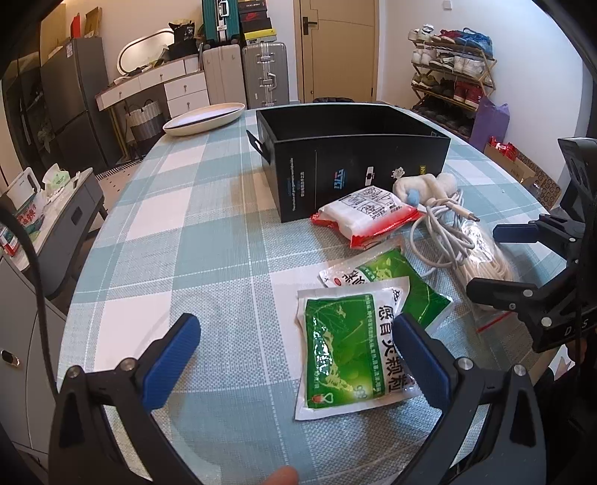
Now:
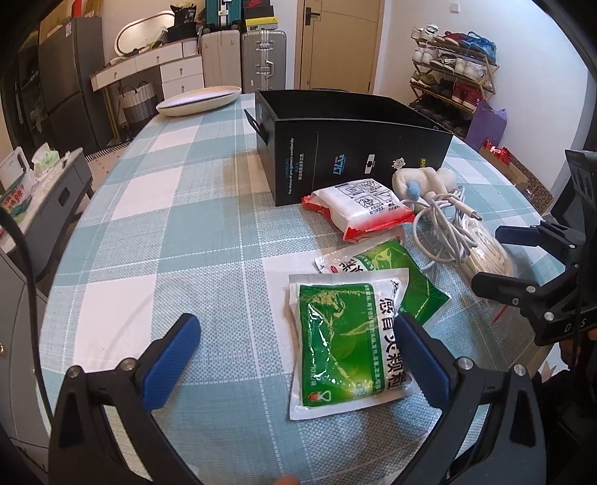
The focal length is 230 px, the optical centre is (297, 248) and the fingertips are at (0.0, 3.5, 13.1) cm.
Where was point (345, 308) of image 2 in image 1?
[346, 316]
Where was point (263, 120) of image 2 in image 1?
[265, 140]
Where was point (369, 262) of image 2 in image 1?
[370, 273]
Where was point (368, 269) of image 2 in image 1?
[370, 279]
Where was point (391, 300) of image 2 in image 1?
[390, 307]
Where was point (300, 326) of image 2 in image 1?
[306, 336]
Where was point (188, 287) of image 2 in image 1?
[202, 302]
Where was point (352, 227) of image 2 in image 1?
[356, 234]
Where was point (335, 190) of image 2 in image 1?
[339, 203]
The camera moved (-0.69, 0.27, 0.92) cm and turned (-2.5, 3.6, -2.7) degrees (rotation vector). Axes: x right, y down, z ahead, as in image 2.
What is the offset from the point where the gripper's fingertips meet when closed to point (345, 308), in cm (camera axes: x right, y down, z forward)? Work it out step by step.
Same point in image 1: (346, 316)
Lens distortion: small
With the camera's turn undone = (346, 316) rotated by (2.5, -3.6, 2.7) degrees = (328, 306)
Shift in x = 328 − 345 = -17 px
Pixels from centre = 328 − 297 = 31 px
Depth = (focal length × move right − pixels from centre × move ahead) ÷ shift = (230 × (-0.69) − 31 × 0.92) ÷ (-17) = (-158.7 − 28.52) ÷ (-17) = -187.22 ÷ (-17) = 11.0 cm
Right of the camera = (x − centre x) × depth ÷ focal length = (345 − 297) × 11.0 ÷ 230 = 2.3 cm
Down from the camera = (y − centre y) × depth ÷ focal length = (308 − 248) × 11.0 ÷ 230 = 2.9 cm
Offset = (right, down, depth) − fingertips = (2.3, 2.9, 11.0) − (0.0, 3.5, 13.1) = (2.3, -0.6, -2.1) cm
If I closed now, would that point be between the fingertips? maybe
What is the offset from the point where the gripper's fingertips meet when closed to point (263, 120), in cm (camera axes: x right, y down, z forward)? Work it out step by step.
Same point in image 1: (265, 140)
Lens distortion: too large to triangulate
Depth by eye ≈ 17.9 cm
Right of the camera ≈ -3.0 cm
Down from the camera ≈ -11.3 cm
Offset = (right, down, depth) − fingertips = (-3.0, -11.3, 17.9) − (0.0, 3.5, 13.1) = (-3.0, -14.8, 4.8) cm
If I closed now, would that point be between the fingertips? no
